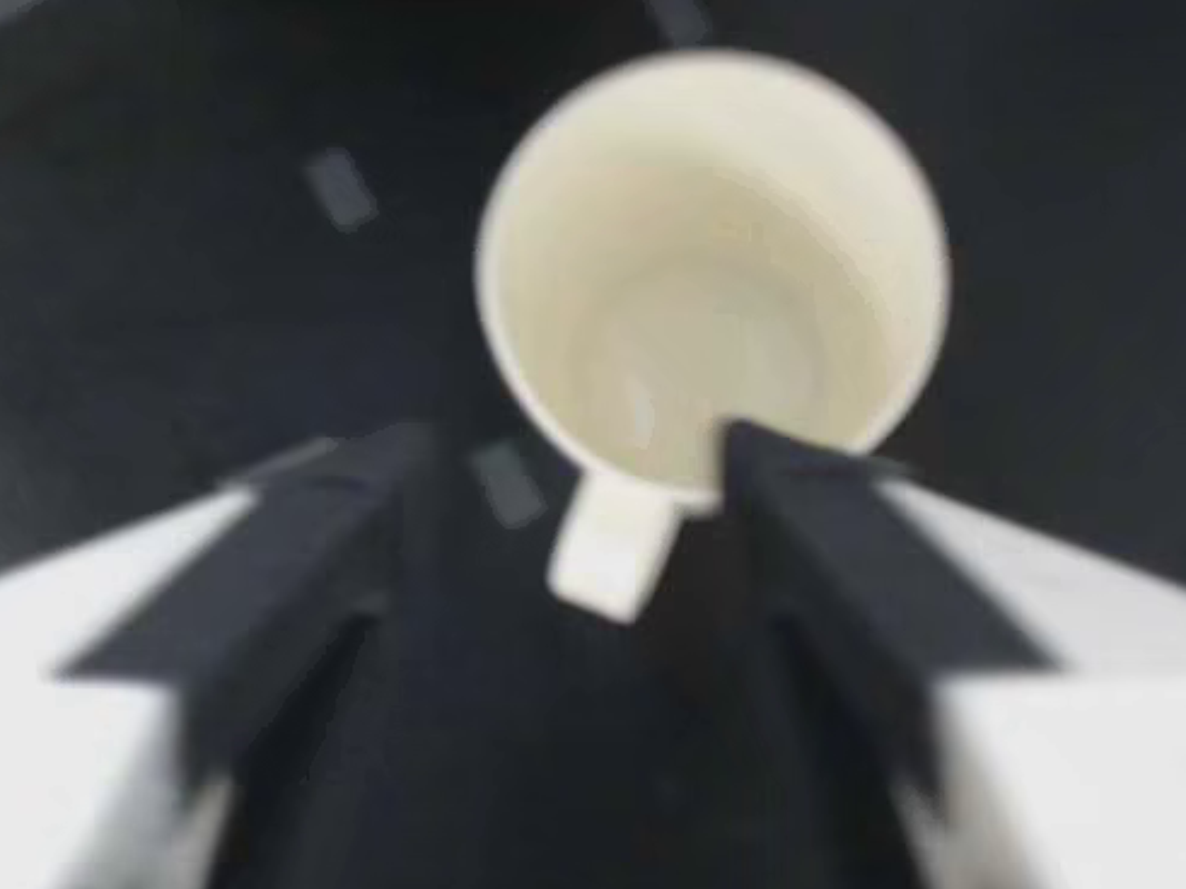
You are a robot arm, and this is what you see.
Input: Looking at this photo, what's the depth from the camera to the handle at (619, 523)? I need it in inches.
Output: 10.6 inches
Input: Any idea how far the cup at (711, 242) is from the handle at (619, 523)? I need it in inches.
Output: 3.8 inches
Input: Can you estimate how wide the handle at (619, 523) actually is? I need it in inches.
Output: 0.7 inches
